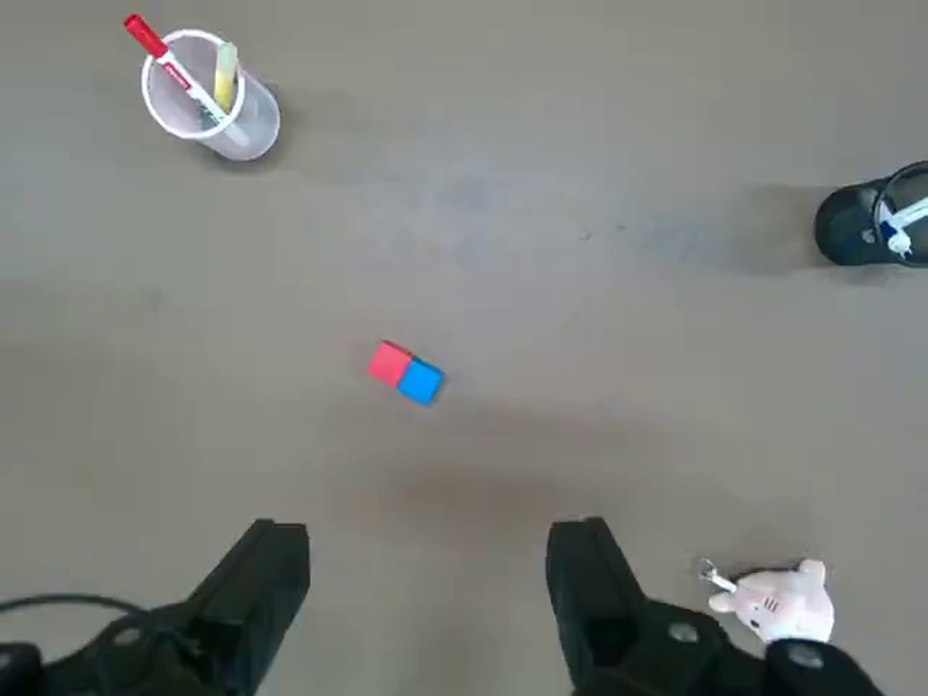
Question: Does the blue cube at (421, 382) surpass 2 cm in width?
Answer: Yes

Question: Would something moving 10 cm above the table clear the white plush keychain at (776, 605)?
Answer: Yes

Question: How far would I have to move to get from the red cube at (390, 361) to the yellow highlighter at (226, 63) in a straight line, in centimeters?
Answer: 29.8 cm

